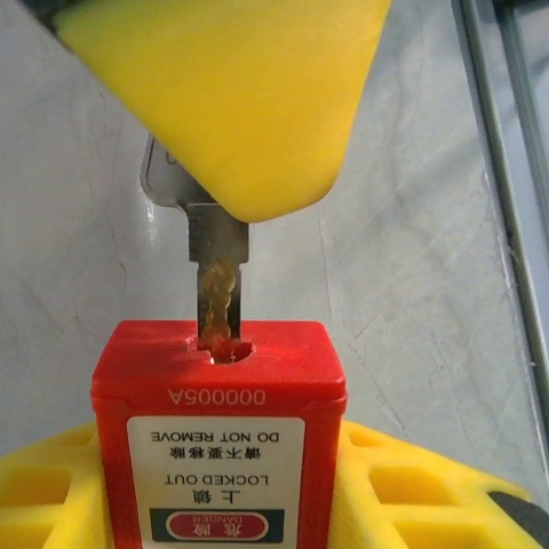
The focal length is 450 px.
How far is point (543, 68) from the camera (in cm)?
23.5
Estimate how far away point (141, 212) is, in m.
0.323
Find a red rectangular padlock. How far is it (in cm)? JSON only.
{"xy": [220, 451], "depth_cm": 6.8}
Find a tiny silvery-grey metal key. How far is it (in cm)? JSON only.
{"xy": [217, 237], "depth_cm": 7.6}
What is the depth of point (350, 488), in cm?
6.4
